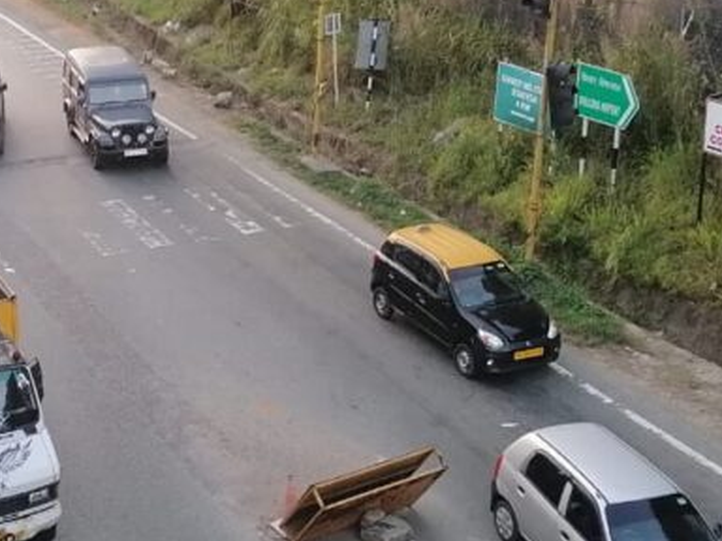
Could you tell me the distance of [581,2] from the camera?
2441cm

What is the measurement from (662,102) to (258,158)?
7650mm

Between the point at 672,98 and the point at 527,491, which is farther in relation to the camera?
the point at 672,98

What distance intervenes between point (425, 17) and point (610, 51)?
15.5 feet

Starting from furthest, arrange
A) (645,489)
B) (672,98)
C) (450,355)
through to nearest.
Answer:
(672,98), (450,355), (645,489)

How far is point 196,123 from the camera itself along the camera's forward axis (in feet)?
91.4

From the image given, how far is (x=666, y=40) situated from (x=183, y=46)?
506 inches

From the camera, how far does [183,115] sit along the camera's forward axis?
93.0 ft

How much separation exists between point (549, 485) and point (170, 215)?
10.9 meters

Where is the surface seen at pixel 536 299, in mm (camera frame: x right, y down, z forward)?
(2397, 399, 18965)

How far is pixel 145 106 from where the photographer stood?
24825 mm

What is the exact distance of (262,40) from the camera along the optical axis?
2990cm

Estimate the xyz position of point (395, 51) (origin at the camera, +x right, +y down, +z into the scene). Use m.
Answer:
(0.66, -4.39, 26.65)

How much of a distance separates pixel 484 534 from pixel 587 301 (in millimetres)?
6316

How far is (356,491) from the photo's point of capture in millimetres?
13592

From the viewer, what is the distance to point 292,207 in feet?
76.4

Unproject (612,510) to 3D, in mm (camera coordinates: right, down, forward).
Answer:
(2277, 2215, 12744)

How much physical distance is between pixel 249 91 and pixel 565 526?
56.9 ft

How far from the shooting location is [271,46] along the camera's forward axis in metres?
29.4

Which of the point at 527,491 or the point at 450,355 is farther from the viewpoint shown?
the point at 450,355

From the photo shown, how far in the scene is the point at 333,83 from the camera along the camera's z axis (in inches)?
1064

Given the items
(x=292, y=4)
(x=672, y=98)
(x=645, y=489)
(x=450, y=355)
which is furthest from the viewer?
(x=292, y=4)

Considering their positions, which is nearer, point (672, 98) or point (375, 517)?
point (375, 517)
